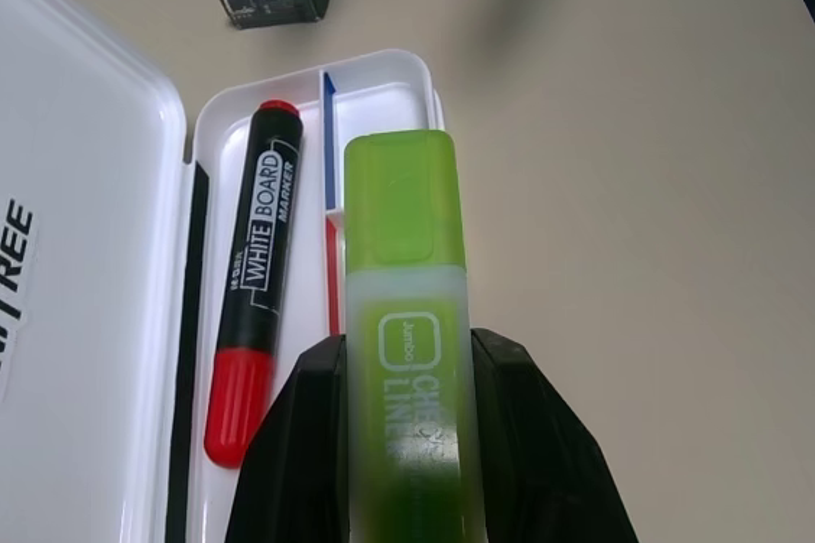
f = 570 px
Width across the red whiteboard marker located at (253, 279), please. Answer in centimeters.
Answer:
Roughly 1.7cm.
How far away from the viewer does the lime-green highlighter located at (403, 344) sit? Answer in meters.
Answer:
Roughly 0.106m.
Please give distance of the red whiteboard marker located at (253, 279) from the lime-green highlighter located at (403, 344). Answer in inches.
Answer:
Roughly 3.1in.
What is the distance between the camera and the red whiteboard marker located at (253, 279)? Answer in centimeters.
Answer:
Roughly 17.2cm.
